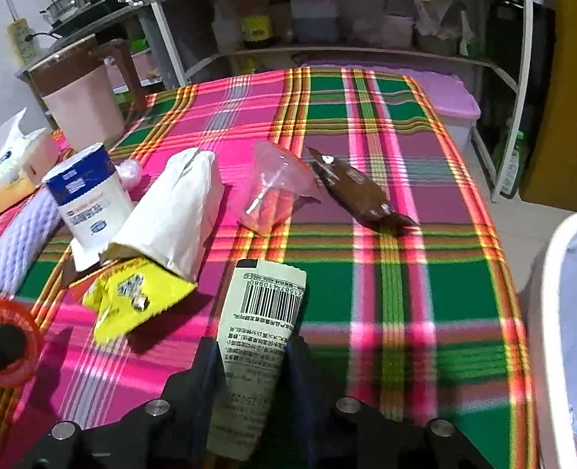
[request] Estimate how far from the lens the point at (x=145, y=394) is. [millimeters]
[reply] 119 millimeters
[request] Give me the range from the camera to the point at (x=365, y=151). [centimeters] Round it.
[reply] 23 centimeters
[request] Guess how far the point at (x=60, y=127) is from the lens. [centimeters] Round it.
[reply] 29 centimeters
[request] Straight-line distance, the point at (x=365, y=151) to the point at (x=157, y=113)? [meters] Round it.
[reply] 0.27 meters
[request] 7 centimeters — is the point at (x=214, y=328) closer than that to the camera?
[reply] No
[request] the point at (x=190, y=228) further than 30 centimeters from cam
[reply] No
